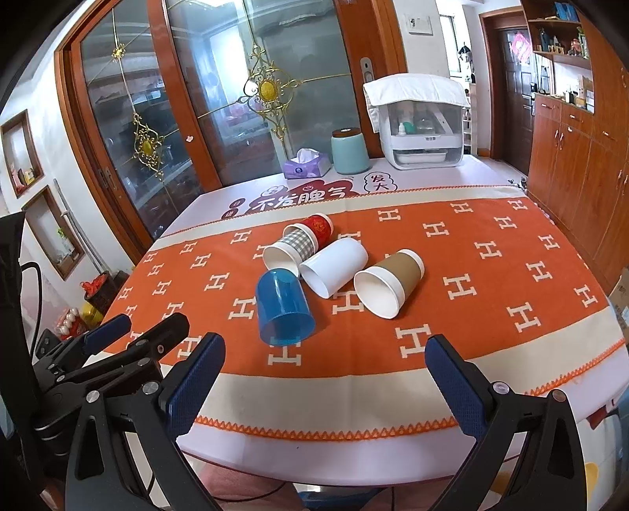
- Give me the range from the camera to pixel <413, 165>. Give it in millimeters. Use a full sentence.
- Measured from the camera, pixel <413, 165> is 646 millimeters away.
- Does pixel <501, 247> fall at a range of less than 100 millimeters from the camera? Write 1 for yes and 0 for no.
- 0
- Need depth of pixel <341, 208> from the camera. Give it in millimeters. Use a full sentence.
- Pixel <341, 208> has a depth from the camera of 550 millimeters.
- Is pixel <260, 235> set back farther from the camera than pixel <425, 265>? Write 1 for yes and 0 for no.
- 1
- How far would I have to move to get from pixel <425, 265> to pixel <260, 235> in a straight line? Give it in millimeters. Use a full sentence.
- Pixel <425, 265> and pixel <260, 235> are 359 millimeters apart.
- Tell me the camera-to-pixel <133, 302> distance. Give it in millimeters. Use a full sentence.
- Measured from the camera, pixel <133, 302> is 461 millimeters away.
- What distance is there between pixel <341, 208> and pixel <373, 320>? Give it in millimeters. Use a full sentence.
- Pixel <341, 208> and pixel <373, 320> are 317 millimeters apart.
